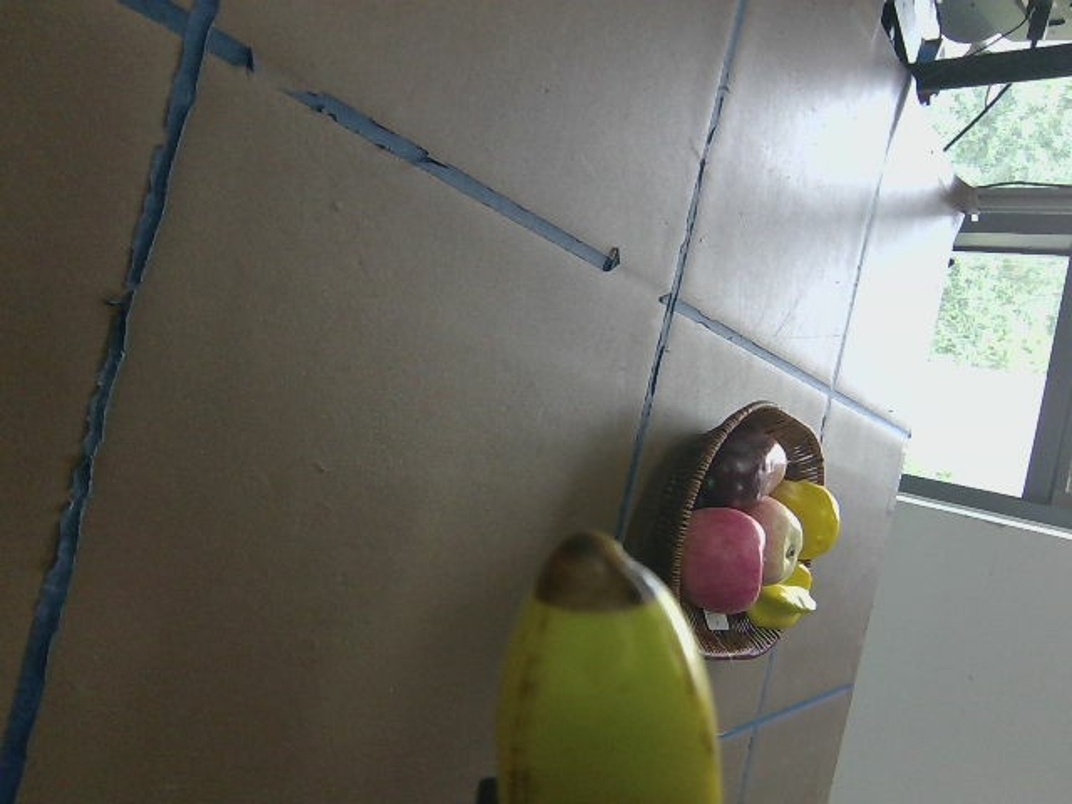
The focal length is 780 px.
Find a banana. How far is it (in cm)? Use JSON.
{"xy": [605, 695], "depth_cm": 21.9}
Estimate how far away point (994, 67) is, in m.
1.02
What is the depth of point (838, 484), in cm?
98.4
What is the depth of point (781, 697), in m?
0.95
